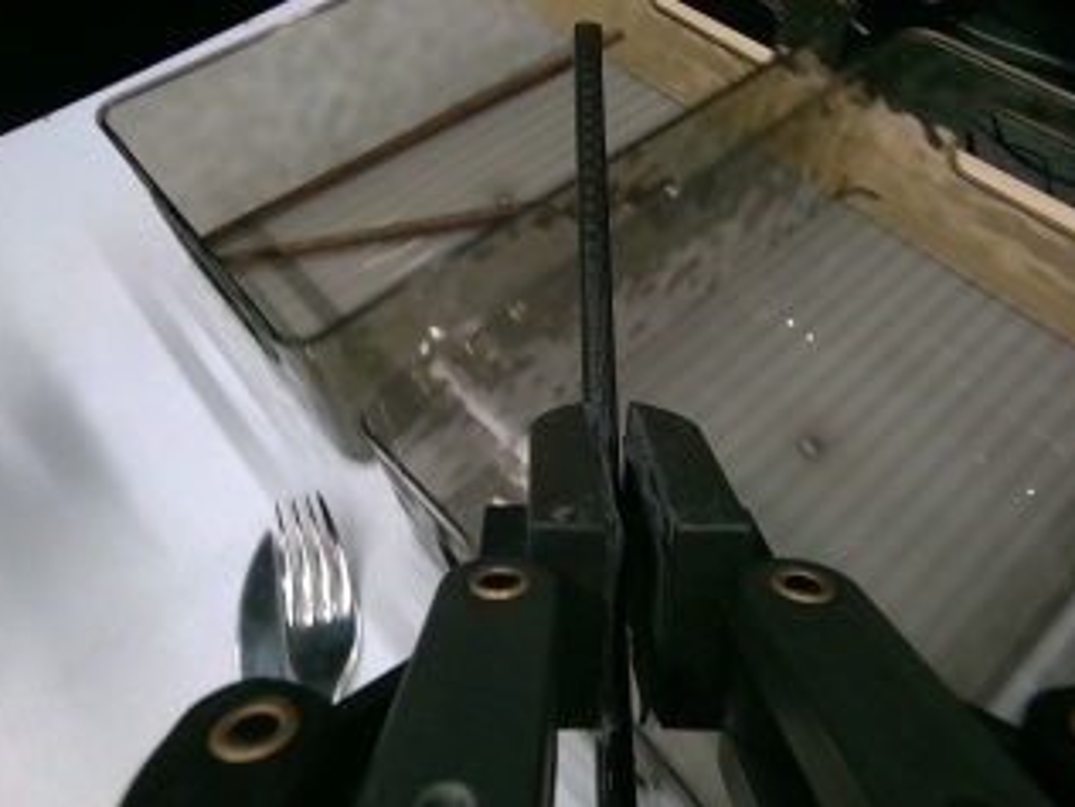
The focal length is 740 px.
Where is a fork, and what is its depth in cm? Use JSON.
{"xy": [311, 563], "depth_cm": 25.4}
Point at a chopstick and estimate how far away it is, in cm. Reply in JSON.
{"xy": [542, 73], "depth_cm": 39.2}
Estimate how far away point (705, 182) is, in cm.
24.8
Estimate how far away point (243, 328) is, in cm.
31.7
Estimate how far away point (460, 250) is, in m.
0.230
